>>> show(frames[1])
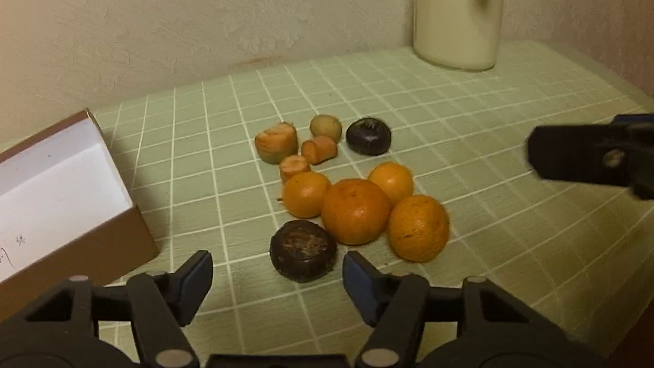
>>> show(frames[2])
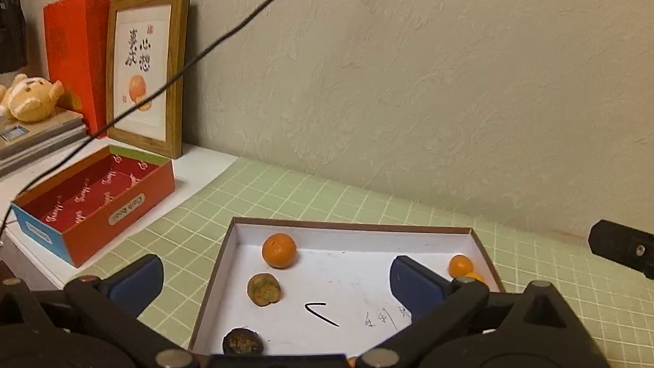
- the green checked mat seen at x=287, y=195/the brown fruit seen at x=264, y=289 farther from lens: the green checked mat
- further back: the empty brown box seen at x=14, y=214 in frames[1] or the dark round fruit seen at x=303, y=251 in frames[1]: the empty brown box
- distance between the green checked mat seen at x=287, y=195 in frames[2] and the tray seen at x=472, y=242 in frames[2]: 0.303 metres
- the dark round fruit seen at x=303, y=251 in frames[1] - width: 0.040 metres
